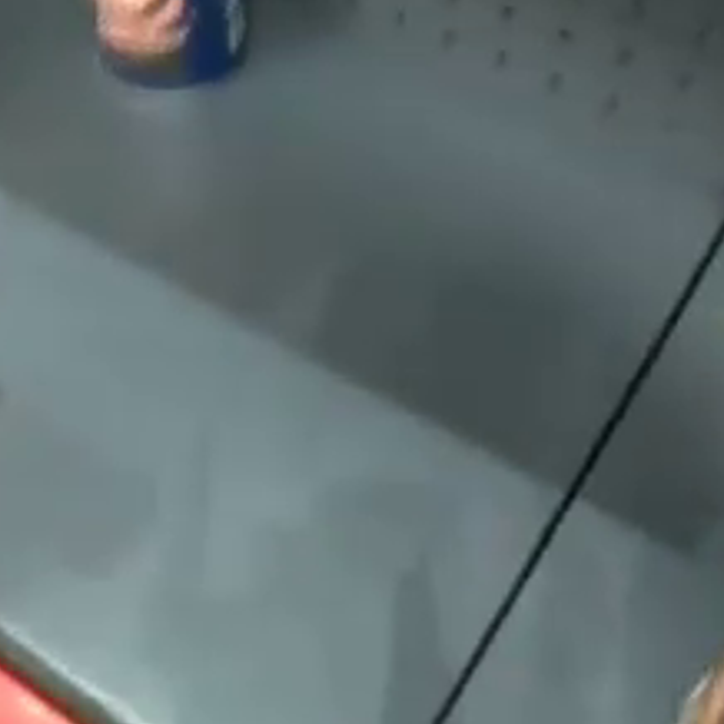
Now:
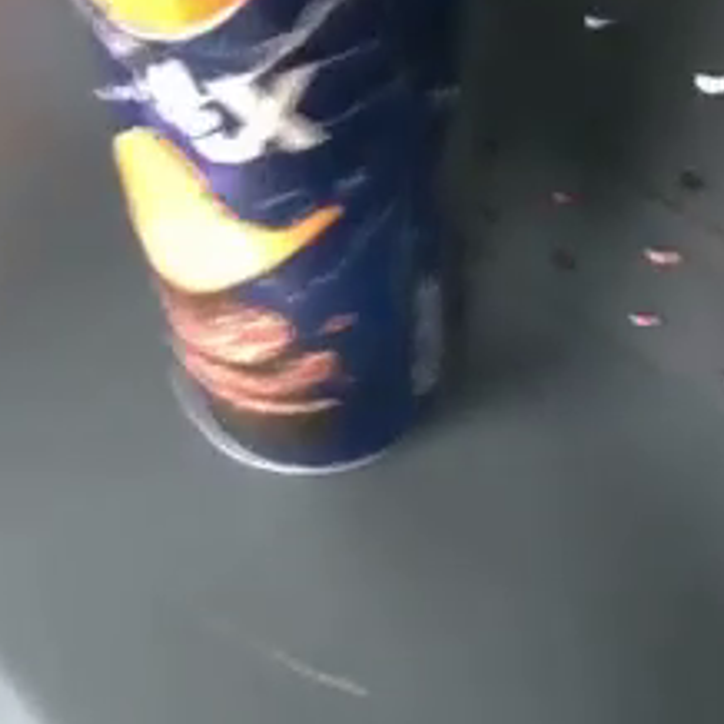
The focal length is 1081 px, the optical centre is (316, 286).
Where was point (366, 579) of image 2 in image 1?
[223, 142]
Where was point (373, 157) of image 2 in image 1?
out of view
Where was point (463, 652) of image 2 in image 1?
[278, 161]
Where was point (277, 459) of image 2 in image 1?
[154, 85]
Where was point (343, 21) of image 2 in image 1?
out of view
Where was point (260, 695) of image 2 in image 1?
[173, 196]
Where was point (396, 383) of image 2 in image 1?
[219, 38]
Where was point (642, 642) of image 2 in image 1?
[370, 144]
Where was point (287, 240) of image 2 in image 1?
out of view
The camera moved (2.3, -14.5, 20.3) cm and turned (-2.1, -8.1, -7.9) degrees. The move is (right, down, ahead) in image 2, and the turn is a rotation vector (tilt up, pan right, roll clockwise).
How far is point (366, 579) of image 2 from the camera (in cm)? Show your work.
Match in image 1: (223, 142)
Lens distortion: small
With the camera's turn undone = (223, 142) rotated by (2.1, 8.1, 7.9) degrees = (399, 101)
Disparity in y = 101 - 579 = -478 px
Pixels from centre = 101 - 286 = -185 px
Depth = (focal length × move down - pixels from centre × move ahead) / disparity = (1081 × (-14.5) - (-185) × 20.3) / (-478) = (-15674.5 - (-3755.5)) / (-478) = -11919 / (-478) = 24.9 cm
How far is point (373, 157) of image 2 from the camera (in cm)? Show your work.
Match in image 1: out of view, so can't triangulate
Estimated depth ≈ 17.6 cm
